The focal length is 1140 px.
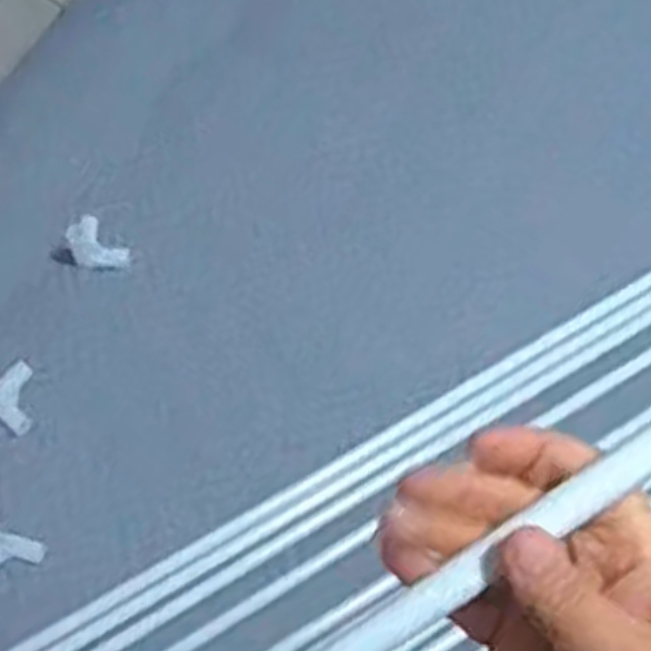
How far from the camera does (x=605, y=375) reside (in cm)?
109.5

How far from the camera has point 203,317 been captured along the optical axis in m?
1.110

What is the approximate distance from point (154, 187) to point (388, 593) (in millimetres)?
484

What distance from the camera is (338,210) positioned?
121.1cm

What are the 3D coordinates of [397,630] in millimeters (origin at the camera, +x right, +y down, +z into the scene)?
(61, 258, 956)

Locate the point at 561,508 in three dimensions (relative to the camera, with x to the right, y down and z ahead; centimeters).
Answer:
(7.7, 6.0, 37.7)

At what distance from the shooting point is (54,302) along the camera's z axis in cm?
108.7

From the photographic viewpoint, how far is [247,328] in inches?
43.54

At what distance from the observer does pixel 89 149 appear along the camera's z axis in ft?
3.907

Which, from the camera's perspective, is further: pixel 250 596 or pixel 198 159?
pixel 198 159

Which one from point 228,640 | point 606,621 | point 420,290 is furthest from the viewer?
point 420,290

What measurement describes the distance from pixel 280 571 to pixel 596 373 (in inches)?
13.89

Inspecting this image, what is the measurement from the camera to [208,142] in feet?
4.056

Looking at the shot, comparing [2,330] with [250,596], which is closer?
[250,596]

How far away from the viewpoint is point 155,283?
1114 mm

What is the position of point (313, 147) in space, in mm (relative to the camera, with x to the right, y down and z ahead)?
(-14, -188, 1245)

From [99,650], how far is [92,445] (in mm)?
191

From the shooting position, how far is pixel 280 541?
3.265 feet

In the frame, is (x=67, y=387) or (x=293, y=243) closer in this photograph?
(x=67, y=387)

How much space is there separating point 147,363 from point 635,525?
2.460 feet

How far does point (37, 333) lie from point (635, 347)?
56.6 cm

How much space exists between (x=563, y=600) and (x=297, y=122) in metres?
0.949

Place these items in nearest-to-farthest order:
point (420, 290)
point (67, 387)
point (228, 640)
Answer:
1. point (228, 640)
2. point (67, 387)
3. point (420, 290)
